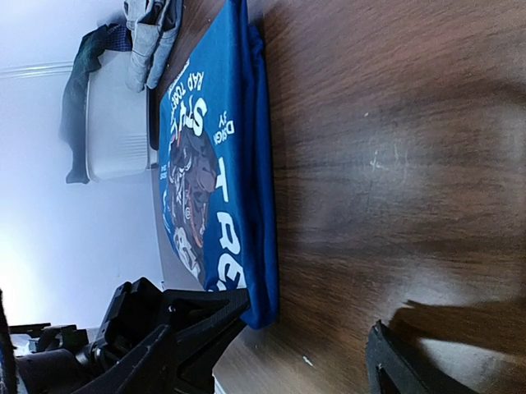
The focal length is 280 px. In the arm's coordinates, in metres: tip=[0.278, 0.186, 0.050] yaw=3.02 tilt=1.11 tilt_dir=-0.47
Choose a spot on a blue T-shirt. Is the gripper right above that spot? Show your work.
Blue T-shirt: pixel (216, 149)
Spot straight below the gripper: (351, 315)
Error right in the picture ~ -0.093 m
Error up in the picture ~ 0.075 m
Picture right, in the arm's axes = (cos(yaw), sin(yaw)) = (cos(3.02), sin(3.02)) = (-0.993, 0.121)
Picture up, in the arm's axes = (-sin(yaw), cos(yaw)) = (-0.121, -0.993)
Move = error right * picture right + error up * picture up = -0.093 * (-0.993, 0.121) + 0.075 * (-0.121, -0.993) = (0.083, -0.086) m
Target = tip + move = (0.278, 0.186) + (0.083, -0.086) = (0.361, 0.100) m
Distance to move = sqrt(0.083**2 + (-0.086)**2) = 0.120 m
Lined up (within 0.02 m)? 0.120 >= 0.02, so no
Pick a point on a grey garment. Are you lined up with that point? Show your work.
Grey garment: pixel (174, 16)
Spot straight below the gripper: (351, 315)
Error right in the picture ~ -0.320 m
Error up in the picture ~ 0.303 m
Picture right, in the arm's axes = (cos(yaw), sin(yaw)) = (cos(3.02), sin(3.02)) = (-0.993, 0.121)
Picture up, in the arm's axes = (-sin(yaw), cos(yaw)) = (-0.121, -0.993)
Move = error right * picture right + error up * picture up = -0.320 * (-0.993, 0.121) + 0.303 * (-0.121, -0.993) = (0.281, -0.340) m
Target = tip + move = (0.278, 0.186) + (0.281, -0.340) = (0.559, -0.154) m
Distance to move = sqrt(0.281**2 + (-0.340)**2) = 0.441 m
Lined up (within 0.02 m)? 0.441 >= 0.02, so no
